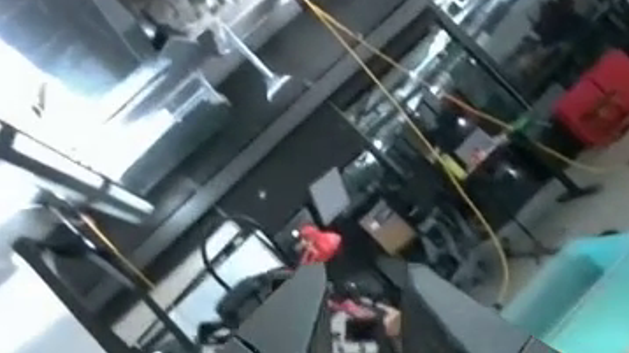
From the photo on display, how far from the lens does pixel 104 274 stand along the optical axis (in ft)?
12.69

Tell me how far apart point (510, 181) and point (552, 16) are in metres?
1.50

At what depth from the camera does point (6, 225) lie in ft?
11.16

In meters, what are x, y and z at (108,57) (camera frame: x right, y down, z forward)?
(-1.214, -0.700, 3.405)

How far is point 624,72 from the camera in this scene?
4.98 meters

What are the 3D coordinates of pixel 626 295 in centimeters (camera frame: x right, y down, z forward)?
(31.8, 12.2, 57.4)

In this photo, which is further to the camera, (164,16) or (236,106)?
(236,106)

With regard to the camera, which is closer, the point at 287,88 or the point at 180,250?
the point at 180,250

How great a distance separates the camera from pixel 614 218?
11.531 feet

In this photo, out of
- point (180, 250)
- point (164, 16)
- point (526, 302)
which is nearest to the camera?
point (526, 302)

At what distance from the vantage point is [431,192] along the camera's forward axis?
462.6cm

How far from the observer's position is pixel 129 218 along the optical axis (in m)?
4.30

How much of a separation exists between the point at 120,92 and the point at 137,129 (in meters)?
0.48

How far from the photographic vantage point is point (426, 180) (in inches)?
183.03

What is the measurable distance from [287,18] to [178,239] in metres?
2.03

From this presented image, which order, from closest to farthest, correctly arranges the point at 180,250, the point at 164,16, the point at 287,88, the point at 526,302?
the point at 526,302 → the point at 164,16 → the point at 180,250 → the point at 287,88

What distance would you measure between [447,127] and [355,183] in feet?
2.93

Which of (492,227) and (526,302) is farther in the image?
(492,227)

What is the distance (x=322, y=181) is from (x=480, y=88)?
1.54 m

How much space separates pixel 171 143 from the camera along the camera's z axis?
14.355ft

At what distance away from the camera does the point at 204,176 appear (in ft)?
15.02

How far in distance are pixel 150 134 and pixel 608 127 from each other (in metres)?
3.79

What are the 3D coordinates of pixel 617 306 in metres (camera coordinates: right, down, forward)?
(0.308, 0.132, 0.572)
